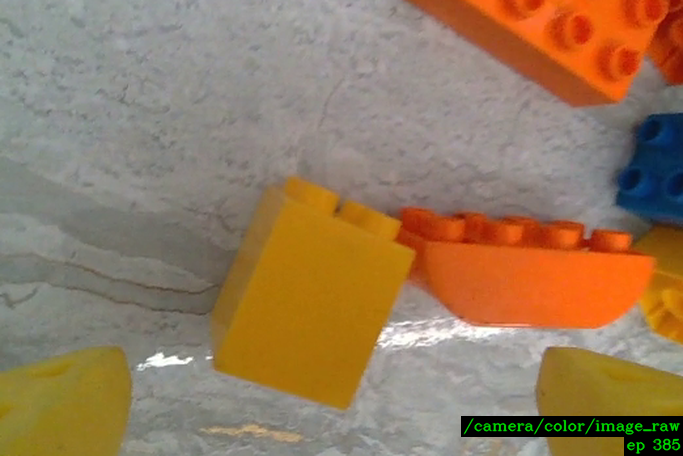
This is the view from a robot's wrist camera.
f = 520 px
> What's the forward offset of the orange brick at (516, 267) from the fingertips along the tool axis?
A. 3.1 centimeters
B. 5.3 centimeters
A. 3.1 centimeters
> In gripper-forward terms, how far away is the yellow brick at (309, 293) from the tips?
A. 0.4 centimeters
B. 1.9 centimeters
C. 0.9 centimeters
B. 1.9 centimeters
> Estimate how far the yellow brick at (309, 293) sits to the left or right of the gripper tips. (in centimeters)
0.5 centimeters left
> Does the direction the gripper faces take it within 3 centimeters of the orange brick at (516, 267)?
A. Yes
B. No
B. No
